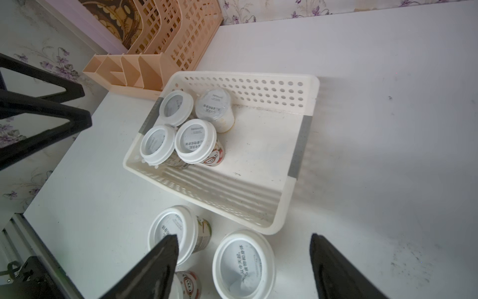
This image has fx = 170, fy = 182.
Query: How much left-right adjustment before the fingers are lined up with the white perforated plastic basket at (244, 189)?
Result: right: 0.6 cm
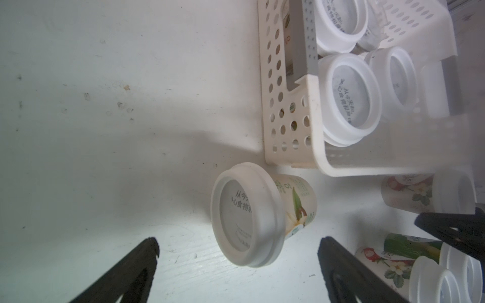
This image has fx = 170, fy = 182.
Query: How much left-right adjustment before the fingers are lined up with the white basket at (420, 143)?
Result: right: 28.7 cm
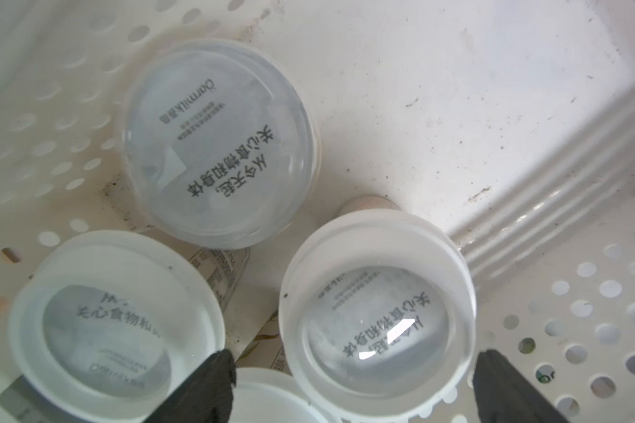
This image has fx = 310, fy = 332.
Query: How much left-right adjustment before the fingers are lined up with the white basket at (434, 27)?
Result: right: 3.8 cm
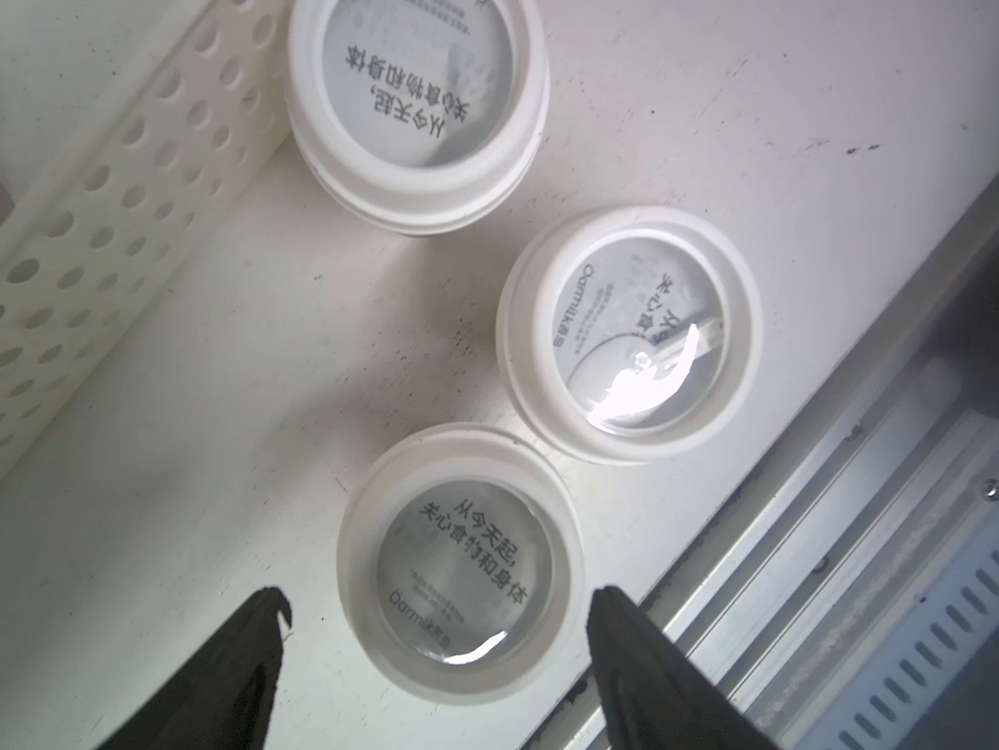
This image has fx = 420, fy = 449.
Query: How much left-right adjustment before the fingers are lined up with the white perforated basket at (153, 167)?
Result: left: 8.2 cm
